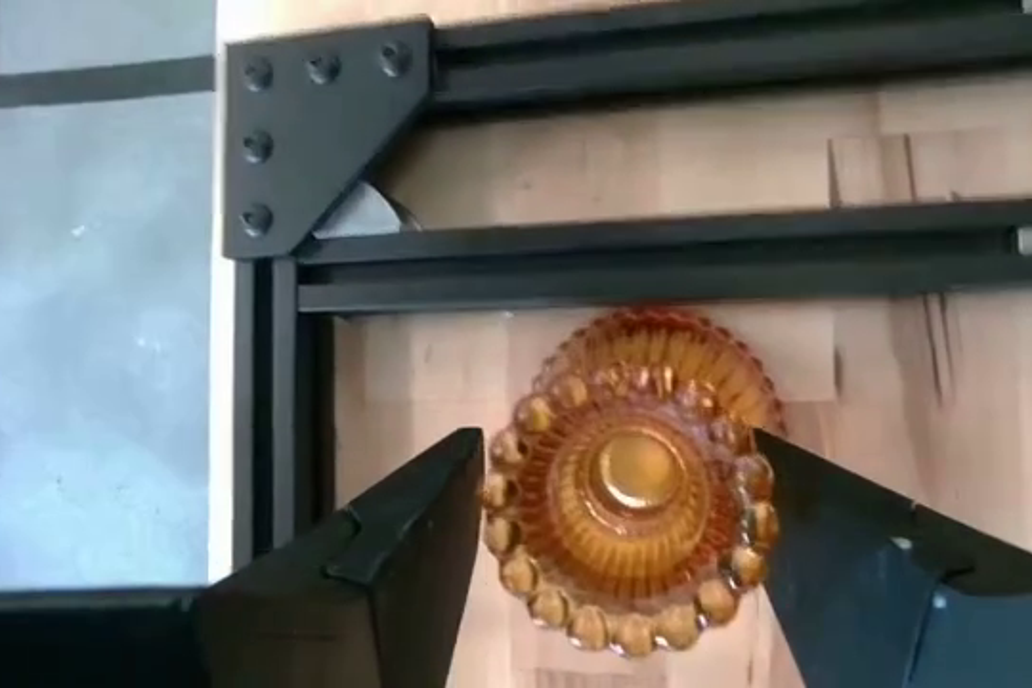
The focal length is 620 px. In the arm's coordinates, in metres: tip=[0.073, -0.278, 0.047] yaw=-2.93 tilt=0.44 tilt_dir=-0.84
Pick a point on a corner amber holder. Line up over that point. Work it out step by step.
Corner amber holder: at (629, 476)
Going straight down, the gripper lands at: (620, 449)
Offset right in the image ≈ 0.003 m
Offset up in the image ≈ -0.003 m
Image right, in the arm's axes = (cos(yaw), sin(yaw)) = (cos(-2.93), sin(-2.93)) = (-0.978, -0.210)
Image up, in the arm's axes = (-sin(yaw), cos(yaw)) = (0.210, -0.978)
Move = offset right · image right + offset up · image up = 0.003 · (-0.978, -0.210) + (-0.003) · (0.210, -0.978) = (-0.004, 0.002) m
Goal = tip + move = (0.073, -0.278) + (-0.004, 0.002) = (0.069, -0.276) m
Length of the move = √((-0.004)² + 0.002²) = 0.004 m
Lined up before moving (within 0.02 m)? 0.004 < 0.02, so yes
